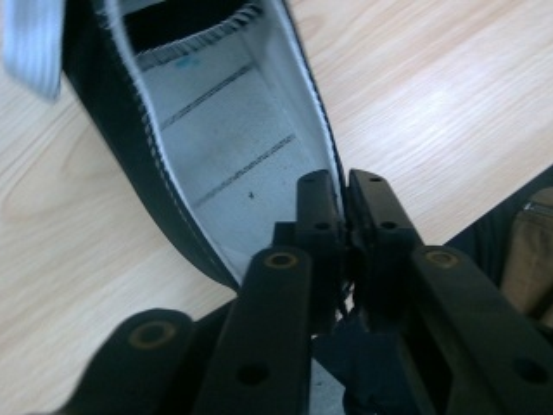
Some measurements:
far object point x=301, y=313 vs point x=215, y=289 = Point x=215, y=289
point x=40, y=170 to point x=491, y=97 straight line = 0.208 meters
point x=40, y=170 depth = 0.162 meters
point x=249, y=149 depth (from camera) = 0.168 meters
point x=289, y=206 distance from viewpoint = 0.174 meters
